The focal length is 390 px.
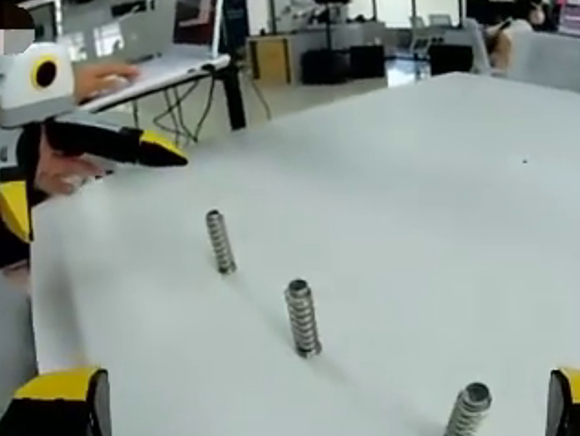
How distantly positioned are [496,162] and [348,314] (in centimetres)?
34.7

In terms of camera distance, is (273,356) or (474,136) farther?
(474,136)

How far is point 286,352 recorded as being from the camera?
25.0 cm

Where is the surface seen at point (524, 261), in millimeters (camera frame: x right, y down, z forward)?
(200, 38, 289)

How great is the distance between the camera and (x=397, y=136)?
608 millimetres

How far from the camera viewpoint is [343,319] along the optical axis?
0.884 ft

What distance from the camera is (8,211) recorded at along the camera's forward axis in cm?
20.1

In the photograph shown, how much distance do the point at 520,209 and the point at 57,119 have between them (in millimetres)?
467

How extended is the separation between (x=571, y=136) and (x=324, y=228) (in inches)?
19.92

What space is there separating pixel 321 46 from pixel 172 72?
15.827 ft

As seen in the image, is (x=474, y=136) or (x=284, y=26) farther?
(x=284, y=26)

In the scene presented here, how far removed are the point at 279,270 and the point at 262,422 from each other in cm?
15.0

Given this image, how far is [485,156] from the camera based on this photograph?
0.495m

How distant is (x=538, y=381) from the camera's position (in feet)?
0.613

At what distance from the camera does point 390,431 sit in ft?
0.605

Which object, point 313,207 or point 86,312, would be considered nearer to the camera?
point 86,312

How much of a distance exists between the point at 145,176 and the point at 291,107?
3.559m

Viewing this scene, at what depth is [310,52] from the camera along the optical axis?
475.7 centimetres

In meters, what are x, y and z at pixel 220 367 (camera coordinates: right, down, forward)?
(-0.047, 0.100, 0.244)

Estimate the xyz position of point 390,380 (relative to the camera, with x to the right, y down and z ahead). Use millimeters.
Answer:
(60, 99, 217)

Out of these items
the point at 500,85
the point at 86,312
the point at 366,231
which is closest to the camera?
the point at 86,312

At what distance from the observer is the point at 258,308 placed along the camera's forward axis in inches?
11.52

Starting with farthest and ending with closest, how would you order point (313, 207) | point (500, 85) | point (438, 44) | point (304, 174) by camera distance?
point (438, 44), point (500, 85), point (304, 174), point (313, 207)
